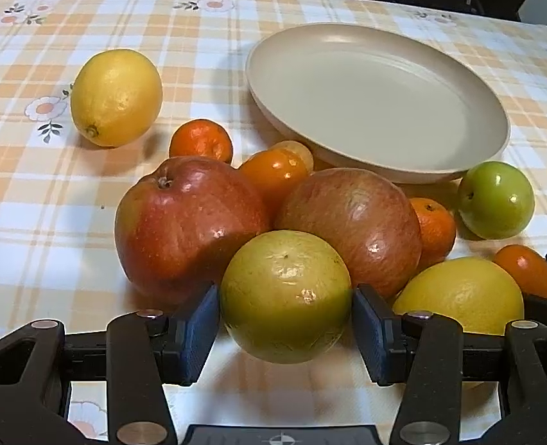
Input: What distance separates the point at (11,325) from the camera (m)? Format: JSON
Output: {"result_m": 0.194}
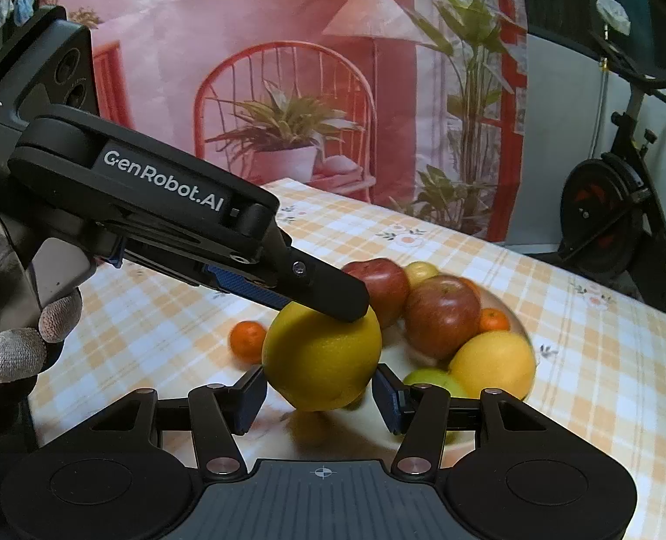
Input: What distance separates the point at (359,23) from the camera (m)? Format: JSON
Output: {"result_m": 0.564}
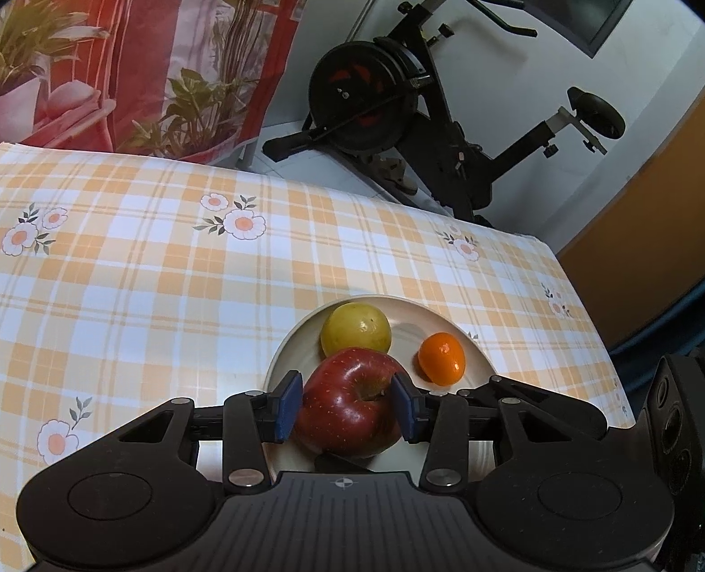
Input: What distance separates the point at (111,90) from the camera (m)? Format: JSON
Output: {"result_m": 0.367}
